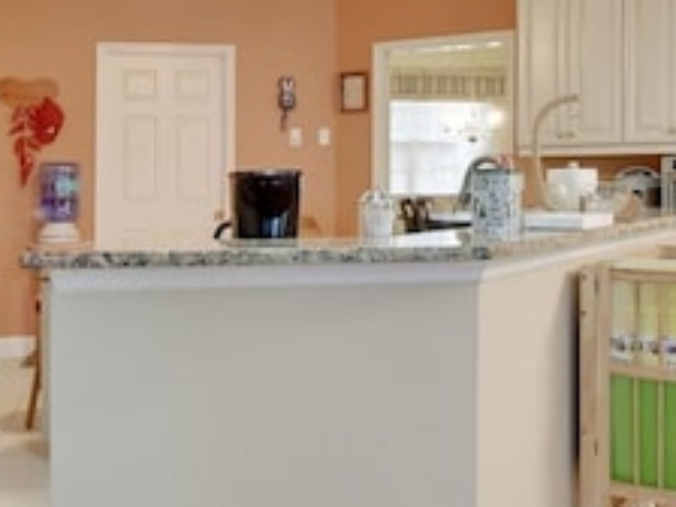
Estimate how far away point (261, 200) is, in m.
2.211
